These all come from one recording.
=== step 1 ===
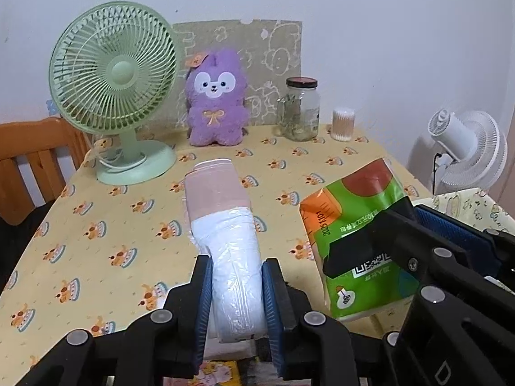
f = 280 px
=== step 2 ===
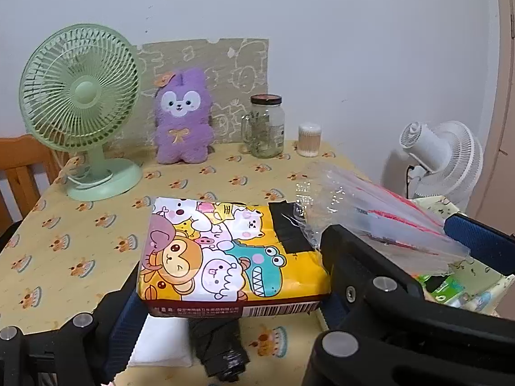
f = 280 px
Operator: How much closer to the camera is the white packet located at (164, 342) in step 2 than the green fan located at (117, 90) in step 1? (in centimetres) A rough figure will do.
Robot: 14cm.
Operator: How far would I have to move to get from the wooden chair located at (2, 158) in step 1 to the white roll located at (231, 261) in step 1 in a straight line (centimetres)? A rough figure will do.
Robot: Approximately 89cm.
